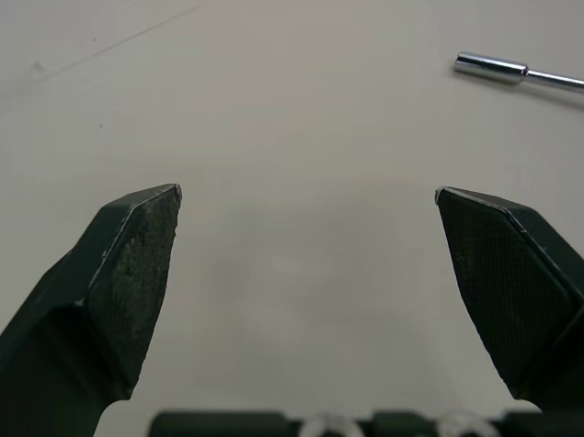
The point at <153, 260> appears at a camera distance of 77 millimetres.
The depth at the point at <499, 293> is 71 millimetres.
The Euclidean distance from the point at <509, 95> to the point at <475, 273> measures 157 millimetres.
Measured from the camera, the point at <478, 316> is 78 millimetres away.
The point at <475, 273> lies at roughly 79 millimetres from the camera.
Weighing the point at <503, 209> against the point at <509, 95> for camera distance, the nearer is the point at <503, 209>.
From the viewpoint of this photo, the point at <534, 330> is 62 millimetres away.
